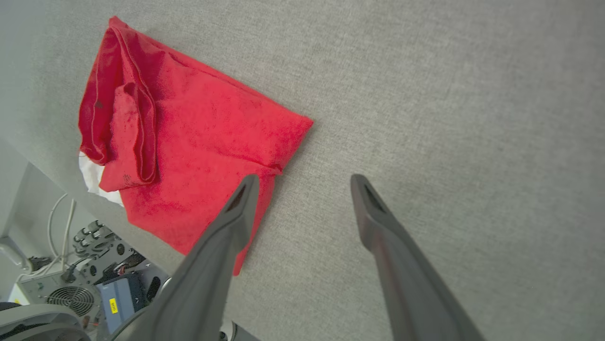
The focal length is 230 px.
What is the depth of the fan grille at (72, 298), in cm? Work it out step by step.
Real size ≈ 11.6 cm
Edge pixels: (54, 291), (92, 306)
Size in pixels = √((92 - 54)² + (306 - 291)²) = 41 px
Depth = focal length · real size / size in pixels = 230 · 11.6 / 41 = 65.1 cm
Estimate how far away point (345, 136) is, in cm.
18.2
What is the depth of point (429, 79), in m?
0.170
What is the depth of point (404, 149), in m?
0.171
